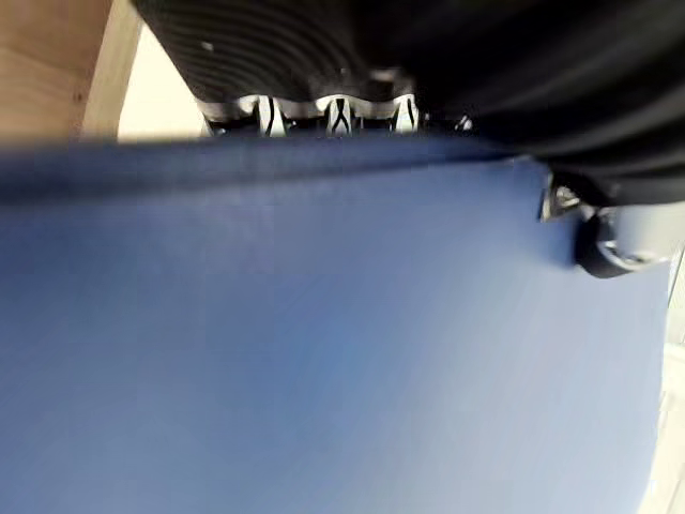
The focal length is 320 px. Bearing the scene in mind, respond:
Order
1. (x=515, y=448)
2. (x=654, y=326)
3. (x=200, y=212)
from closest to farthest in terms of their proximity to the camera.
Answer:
(x=200, y=212), (x=515, y=448), (x=654, y=326)

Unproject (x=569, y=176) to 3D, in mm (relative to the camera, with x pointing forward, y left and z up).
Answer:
(68, -46, 19)

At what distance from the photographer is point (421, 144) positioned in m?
0.069

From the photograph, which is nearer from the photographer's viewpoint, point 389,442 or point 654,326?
point 389,442

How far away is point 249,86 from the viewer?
6.9 centimetres

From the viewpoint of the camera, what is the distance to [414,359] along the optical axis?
0.077 m

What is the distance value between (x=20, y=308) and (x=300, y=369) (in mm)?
45

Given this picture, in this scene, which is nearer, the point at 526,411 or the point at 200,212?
the point at 200,212

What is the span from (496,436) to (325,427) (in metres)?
0.054

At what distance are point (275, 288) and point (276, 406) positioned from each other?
24mm

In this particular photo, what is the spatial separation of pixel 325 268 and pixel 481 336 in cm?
4.8

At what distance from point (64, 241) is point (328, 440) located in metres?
0.059

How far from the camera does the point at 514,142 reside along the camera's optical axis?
0.197 feet

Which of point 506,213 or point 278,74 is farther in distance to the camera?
point 506,213

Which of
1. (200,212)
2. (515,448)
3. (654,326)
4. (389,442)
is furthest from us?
(654,326)

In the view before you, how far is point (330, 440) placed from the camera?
0.069 meters

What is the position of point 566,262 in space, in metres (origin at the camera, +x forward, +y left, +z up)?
(0.097, -0.064, 0.001)

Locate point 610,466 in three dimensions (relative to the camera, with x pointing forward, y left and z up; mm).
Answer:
(129, -104, -80)

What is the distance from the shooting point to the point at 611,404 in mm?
121

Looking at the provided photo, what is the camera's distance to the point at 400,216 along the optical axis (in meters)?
0.070

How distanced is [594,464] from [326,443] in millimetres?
117

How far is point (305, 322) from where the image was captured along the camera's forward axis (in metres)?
0.065

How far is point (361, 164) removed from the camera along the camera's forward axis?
6.4 cm
